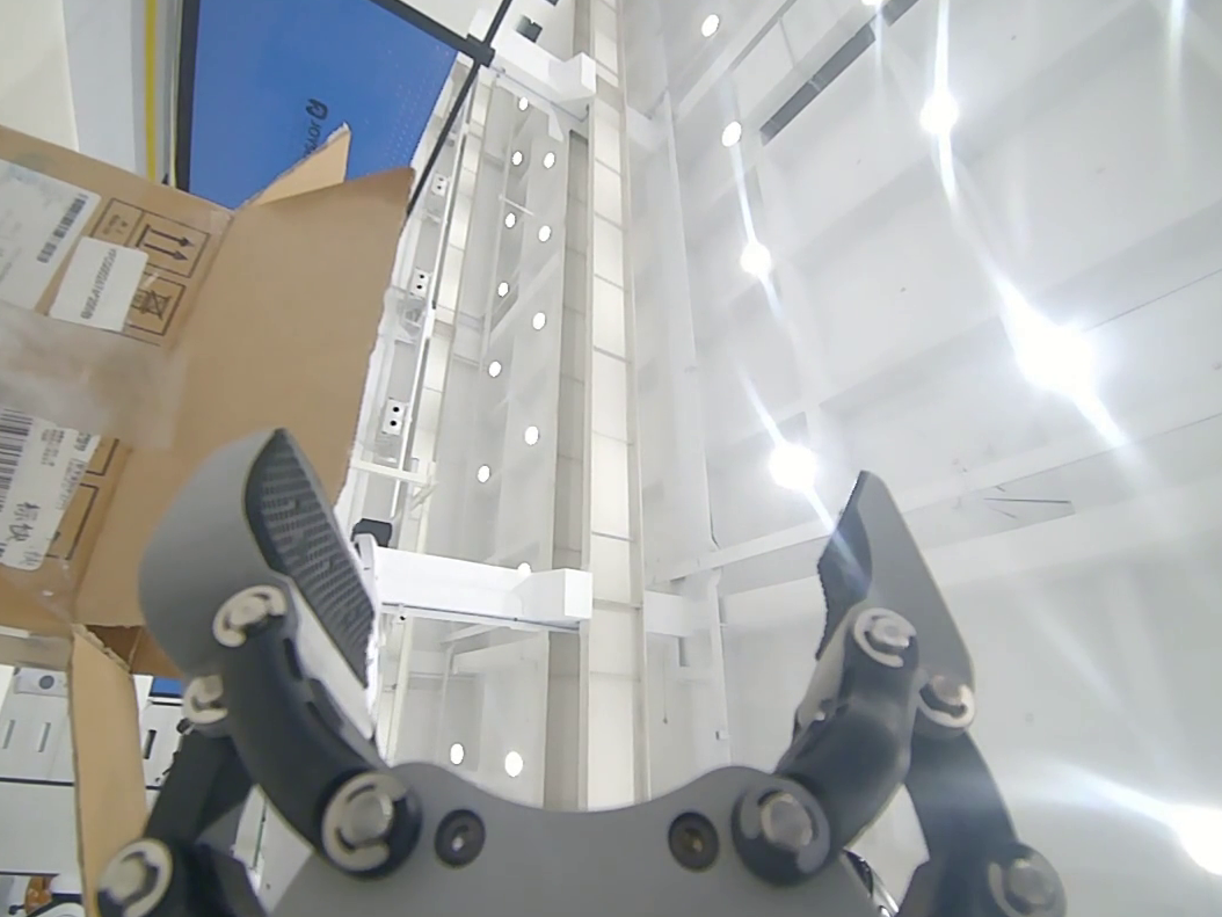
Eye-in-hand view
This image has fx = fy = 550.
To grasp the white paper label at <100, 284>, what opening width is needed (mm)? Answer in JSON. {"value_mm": 32}
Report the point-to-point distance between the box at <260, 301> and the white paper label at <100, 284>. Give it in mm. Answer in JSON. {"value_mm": 77}
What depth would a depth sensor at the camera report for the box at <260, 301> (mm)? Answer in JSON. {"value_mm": 260}
